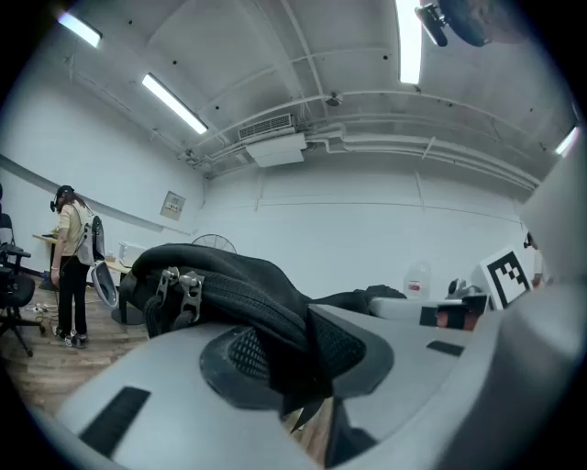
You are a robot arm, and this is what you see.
[request] What's the range from the camera to the spot at pixel (x=313, y=269) (meters)?
[reply] Approx. 1.87m
[request] What's the range from the camera to the spot at pixel (x=186, y=206) (meters)?
[reply] Approx. 2.87m
[request] What's the range from the camera to the spot at pixel (x=276, y=133) (meters)?
[reply] Approx. 1.78m
[request] What's the range from the camera to the spot at pixel (x=298, y=257) (meters)?
[reply] Approx. 1.99m
